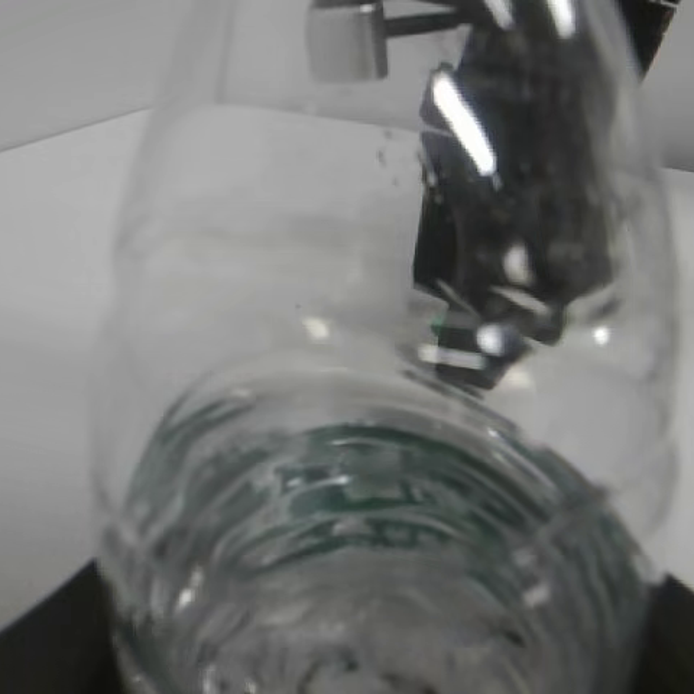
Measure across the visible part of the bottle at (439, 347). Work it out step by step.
Actual span ~ 25.5 cm
Endpoints: (100, 347), (675, 347)
Apparent span = 675 - 100 = 575 px
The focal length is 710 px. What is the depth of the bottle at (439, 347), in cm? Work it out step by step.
Distance = focal length * actual span / apparent span = 710 * 25.5 / 575 = 31.5 cm
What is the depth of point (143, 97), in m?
0.621
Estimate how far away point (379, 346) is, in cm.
30.6
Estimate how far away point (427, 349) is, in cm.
30.9
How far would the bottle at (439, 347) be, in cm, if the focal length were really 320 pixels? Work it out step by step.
Distance = focal length * actual span / apparent span = 320 * 25.5 / 575 = 14.2 cm
